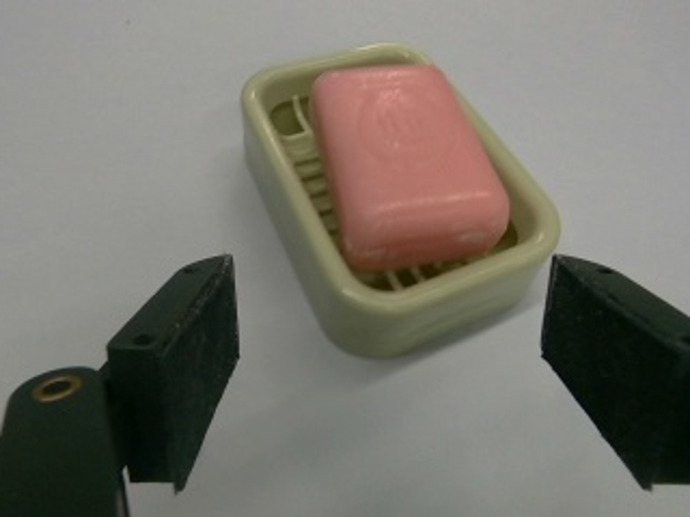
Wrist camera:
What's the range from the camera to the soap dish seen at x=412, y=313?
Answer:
0.142 meters, roughly.
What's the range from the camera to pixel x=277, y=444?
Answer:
0.145 meters, roughly.
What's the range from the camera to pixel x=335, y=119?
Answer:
0.162 meters, roughly.
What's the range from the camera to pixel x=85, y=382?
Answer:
0.067 meters, roughly.
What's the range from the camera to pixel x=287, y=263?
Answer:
0.181 meters, roughly.
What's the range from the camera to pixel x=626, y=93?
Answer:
0.249 meters, roughly.
